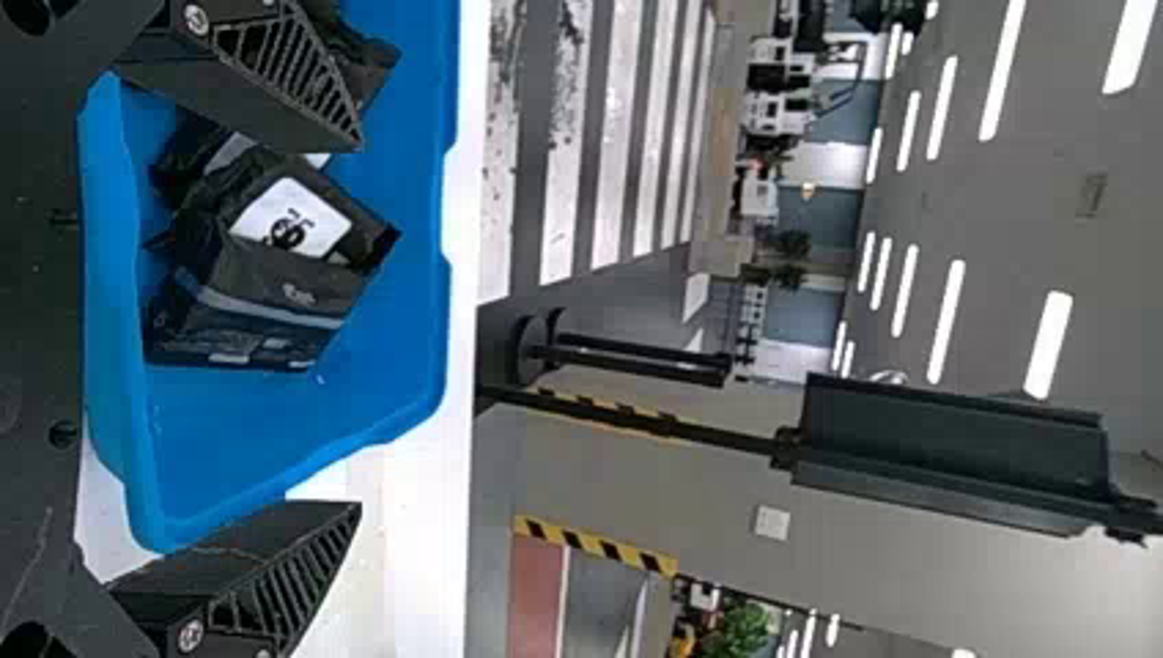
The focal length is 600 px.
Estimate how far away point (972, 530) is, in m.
2.180
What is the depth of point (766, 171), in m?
9.211
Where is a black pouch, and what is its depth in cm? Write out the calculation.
Position in the image: (281, 245)
Opposite edges: (201, 362), (320, 175)
Apparent size = √((320 - 201)² + (362 - 175)²) = 222 px
Actual size ≈ 12.2 cm
Distance = focal length × actual size / apparent size = 600 × 12.2 / 222 = 33.0 cm
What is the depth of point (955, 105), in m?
6.662
